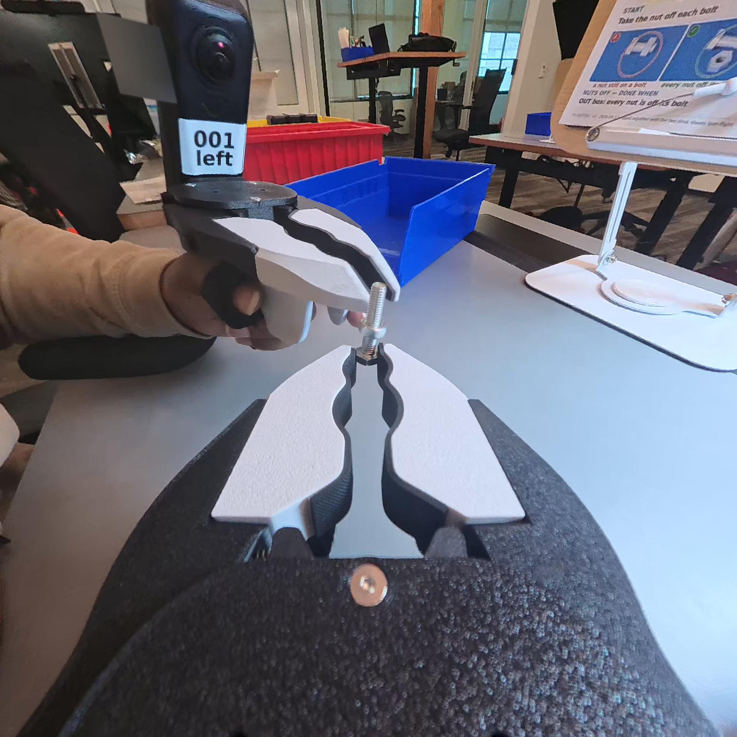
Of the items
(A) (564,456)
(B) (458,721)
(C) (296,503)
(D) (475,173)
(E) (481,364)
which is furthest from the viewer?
(D) (475,173)

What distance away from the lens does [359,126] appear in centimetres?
90.8

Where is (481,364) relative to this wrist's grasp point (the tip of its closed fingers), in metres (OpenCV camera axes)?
(0.109, 0.004, 0.153)

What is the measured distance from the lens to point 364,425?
0.808 ft

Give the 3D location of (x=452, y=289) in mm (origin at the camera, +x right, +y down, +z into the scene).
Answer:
(111, -104, 408)

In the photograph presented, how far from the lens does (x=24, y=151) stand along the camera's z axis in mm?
763

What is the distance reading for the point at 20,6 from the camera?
135.70 inches

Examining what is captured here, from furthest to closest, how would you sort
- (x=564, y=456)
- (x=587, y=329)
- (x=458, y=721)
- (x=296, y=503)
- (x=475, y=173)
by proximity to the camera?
(x=475, y=173) > (x=587, y=329) > (x=564, y=456) > (x=296, y=503) > (x=458, y=721)

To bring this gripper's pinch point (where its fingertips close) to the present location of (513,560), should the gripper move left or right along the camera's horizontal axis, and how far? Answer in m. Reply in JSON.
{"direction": "right", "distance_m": 0.027}

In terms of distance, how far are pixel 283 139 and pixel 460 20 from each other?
255.30 inches

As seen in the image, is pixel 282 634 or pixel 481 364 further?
pixel 481 364

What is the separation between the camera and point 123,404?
0.27 m

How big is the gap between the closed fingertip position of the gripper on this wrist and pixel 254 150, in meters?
0.78

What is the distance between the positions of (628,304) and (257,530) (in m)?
0.45

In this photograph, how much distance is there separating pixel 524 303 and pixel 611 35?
10.20 inches

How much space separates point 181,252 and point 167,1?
1.553 ft

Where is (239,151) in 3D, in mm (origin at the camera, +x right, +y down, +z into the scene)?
(-82, -137, 196)

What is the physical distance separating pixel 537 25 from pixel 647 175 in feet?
13.31

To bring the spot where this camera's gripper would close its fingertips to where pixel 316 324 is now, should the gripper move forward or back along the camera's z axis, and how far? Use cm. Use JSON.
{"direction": "forward", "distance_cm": 21.3}

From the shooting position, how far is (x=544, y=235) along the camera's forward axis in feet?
1.79

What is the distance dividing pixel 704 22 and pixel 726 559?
40.2cm

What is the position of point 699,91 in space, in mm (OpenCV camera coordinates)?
(266, -222, 248)

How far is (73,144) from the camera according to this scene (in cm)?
96.1

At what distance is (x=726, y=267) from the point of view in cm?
141.1

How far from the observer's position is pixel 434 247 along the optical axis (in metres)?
0.45

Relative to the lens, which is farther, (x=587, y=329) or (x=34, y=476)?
(x=587, y=329)

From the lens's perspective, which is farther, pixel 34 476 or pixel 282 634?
pixel 34 476
